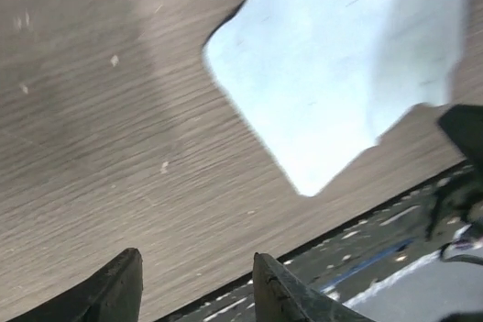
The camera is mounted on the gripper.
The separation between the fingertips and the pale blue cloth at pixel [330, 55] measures 12.4 centimeters.
